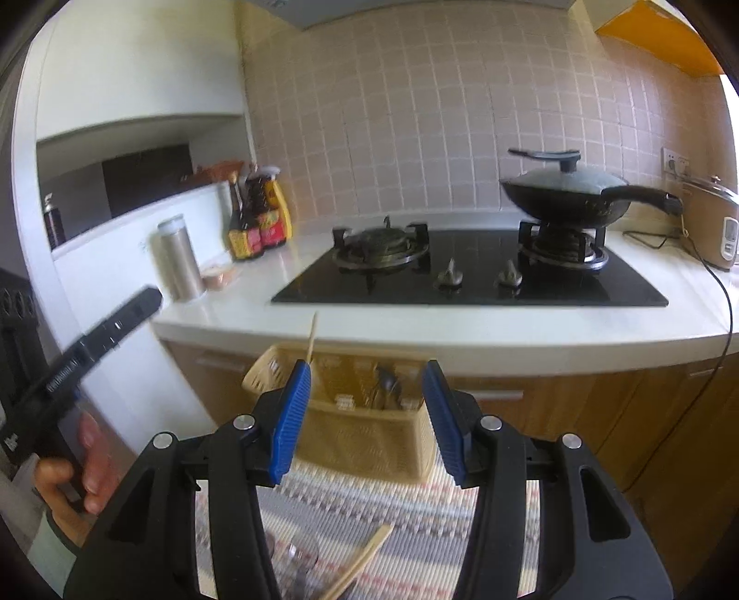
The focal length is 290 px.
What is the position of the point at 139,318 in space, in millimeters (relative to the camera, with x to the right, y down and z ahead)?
(-149, 12, 140)

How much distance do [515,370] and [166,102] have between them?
3.221ft

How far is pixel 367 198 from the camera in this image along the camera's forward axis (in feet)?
2.844

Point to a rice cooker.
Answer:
(714, 222)

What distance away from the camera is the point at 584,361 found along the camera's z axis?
28.1 centimetres

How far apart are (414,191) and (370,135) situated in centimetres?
22.5

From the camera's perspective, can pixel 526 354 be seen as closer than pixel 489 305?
Yes

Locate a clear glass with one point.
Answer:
(300, 559)

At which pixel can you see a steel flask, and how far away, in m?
(180, 259), 0.535 m

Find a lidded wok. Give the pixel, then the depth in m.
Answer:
[568,199], 0.368 m

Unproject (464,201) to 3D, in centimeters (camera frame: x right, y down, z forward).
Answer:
(29.0, -29.8, 78.5)

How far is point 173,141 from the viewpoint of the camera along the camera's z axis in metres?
0.763

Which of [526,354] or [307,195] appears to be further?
[307,195]

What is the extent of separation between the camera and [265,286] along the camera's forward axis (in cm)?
58.4

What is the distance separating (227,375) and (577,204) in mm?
743

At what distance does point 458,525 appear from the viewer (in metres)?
0.215

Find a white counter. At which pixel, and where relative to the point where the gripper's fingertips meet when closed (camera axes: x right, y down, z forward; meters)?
[462, 323], offset (0.122, -0.006, 0.229)

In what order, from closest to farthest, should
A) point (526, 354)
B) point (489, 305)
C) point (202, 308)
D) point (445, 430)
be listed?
point (445, 430) < point (526, 354) < point (489, 305) < point (202, 308)

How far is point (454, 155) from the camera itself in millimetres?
727

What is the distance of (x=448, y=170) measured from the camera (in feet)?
2.472

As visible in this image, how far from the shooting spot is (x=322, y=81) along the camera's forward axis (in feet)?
2.295

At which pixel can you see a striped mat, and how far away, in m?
[407,508], 0.248 m

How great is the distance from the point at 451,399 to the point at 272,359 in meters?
0.260
